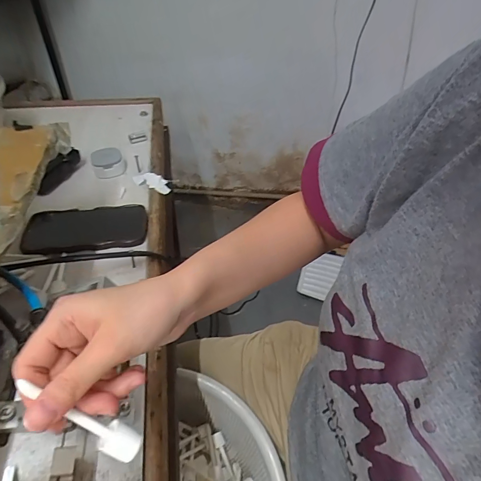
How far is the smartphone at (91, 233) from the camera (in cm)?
51.2
